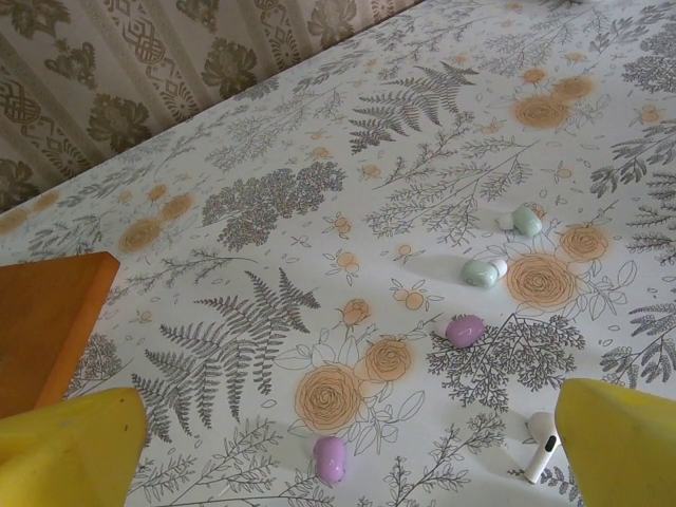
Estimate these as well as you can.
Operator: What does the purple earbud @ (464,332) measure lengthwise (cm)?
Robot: 2.2
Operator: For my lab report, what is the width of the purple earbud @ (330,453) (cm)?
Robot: 1.5
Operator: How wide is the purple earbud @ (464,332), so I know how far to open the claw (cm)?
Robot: 1.5
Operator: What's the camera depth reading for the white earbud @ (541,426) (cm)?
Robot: 20.5
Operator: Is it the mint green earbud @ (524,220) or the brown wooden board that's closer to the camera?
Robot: mint green earbud
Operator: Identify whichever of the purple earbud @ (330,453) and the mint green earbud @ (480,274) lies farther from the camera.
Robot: mint green earbud
